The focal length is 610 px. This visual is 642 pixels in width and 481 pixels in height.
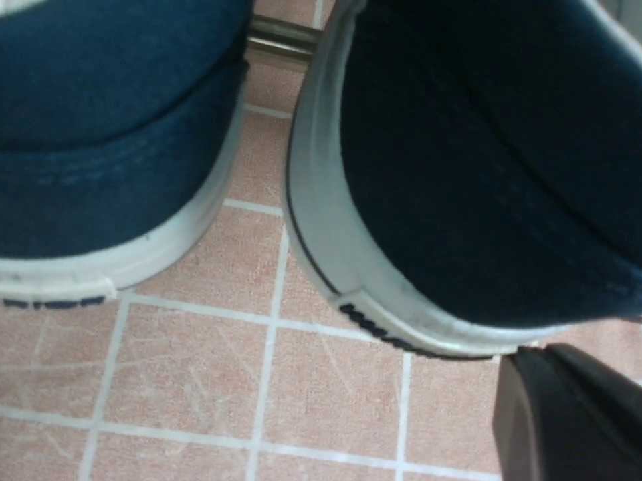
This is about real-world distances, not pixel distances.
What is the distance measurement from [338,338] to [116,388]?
0.238ft

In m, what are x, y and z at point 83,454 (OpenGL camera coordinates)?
(-0.069, -0.062, -0.173)

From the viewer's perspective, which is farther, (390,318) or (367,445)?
(367,445)

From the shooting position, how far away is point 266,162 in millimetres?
219

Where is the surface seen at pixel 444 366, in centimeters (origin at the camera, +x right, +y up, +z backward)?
(4.2, -4.3, -20.9)

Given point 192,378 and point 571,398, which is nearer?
point 571,398

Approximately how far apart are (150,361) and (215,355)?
0.02 metres

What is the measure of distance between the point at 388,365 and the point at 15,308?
12.0 centimetres

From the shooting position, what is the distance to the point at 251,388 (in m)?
0.19

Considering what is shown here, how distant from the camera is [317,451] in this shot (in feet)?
0.62

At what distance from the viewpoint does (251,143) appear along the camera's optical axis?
0.22m

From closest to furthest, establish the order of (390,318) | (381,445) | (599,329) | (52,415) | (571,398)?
(571,398) < (390,318) < (52,415) < (381,445) < (599,329)

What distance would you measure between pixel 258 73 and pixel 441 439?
0.15 m

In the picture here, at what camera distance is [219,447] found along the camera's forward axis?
0.18 m

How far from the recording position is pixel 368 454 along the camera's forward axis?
0.19 m

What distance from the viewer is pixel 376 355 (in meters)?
0.20

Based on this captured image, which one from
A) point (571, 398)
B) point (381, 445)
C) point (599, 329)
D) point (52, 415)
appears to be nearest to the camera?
point (571, 398)

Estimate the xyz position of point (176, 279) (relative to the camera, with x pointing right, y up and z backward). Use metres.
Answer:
(-0.047, -0.013, -0.197)

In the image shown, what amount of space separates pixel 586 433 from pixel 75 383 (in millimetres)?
148

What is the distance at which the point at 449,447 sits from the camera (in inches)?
7.90

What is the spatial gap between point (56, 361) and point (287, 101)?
122 mm

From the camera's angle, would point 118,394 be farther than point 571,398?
Yes

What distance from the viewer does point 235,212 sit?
0.690 ft
